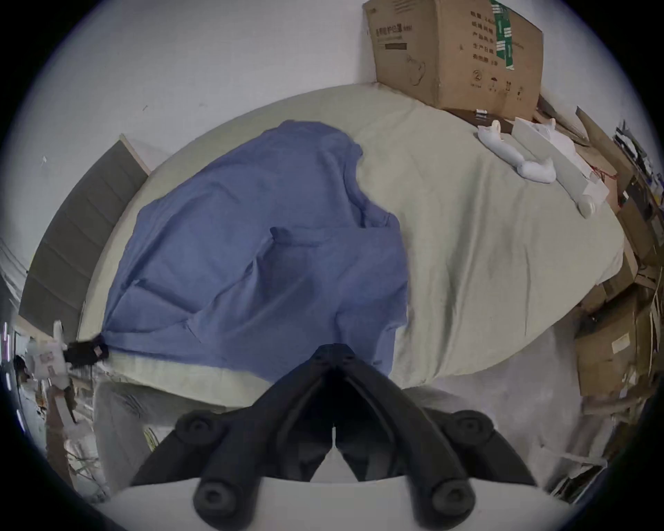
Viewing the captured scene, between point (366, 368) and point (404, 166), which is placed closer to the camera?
point (366, 368)

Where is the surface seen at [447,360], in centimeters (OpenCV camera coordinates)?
(10.0, 8.1, 13.8)

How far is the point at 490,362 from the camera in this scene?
13.1 centimetres

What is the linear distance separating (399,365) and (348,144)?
34.4 centimetres

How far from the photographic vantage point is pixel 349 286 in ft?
0.573

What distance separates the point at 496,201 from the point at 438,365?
239 mm

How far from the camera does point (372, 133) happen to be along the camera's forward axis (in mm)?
338

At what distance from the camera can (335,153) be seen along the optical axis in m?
0.293

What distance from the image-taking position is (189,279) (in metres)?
0.217

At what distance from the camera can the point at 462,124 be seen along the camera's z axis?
1.110 ft

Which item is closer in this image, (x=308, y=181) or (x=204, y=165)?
(x=308, y=181)

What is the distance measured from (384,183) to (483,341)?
9.01 inches

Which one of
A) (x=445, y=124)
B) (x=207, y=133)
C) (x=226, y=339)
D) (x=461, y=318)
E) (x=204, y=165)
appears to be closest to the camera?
(x=461, y=318)

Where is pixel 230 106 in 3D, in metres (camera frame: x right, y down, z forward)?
(-0.542, -0.847, 0.724)

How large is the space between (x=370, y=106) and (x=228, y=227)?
0.524 m

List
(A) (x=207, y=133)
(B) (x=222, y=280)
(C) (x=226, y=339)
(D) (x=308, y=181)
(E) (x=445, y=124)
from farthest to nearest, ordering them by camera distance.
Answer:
(A) (x=207, y=133)
(E) (x=445, y=124)
(D) (x=308, y=181)
(B) (x=222, y=280)
(C) (x=226, y=339)

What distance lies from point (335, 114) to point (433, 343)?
1.883 feet

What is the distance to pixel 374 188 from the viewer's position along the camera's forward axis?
0.251 metres

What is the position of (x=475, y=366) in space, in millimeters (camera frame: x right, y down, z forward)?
(131, 92, 133)

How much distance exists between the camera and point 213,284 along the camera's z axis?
208mm

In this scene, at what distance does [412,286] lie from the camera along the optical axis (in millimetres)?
176

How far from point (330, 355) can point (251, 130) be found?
70.7cm

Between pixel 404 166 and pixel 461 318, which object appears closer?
pixel 461 318
